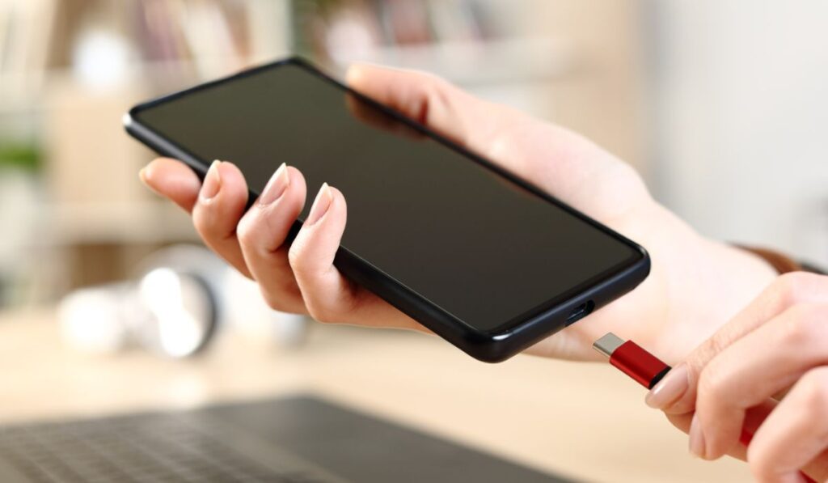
1. What's the range from the camera to the red usb cable connector near (631, 359)? Round it.
14 inches
2. What's the distance to the black smartphone near (406, 207) from the camera position? Round it.
17 inches
3. Distance of the black phone case near (409, 298) from the lens? Round it.
15 inches
4. I need to know which of the spot at pixel (580, 352) and the spot at pixel (746, 384) is farther from the camera.
the spot at pixel (580, 352)
5. Of the two, the spot at pixel (249, 129) and the spot at pixel (745, 396), which is closest to the camera?
the spot at pixel (745, 396)
6. Quick check: how far is the spot at pixel (746, 384) from the black phone case near (409, 298)? Round it.
4 inches
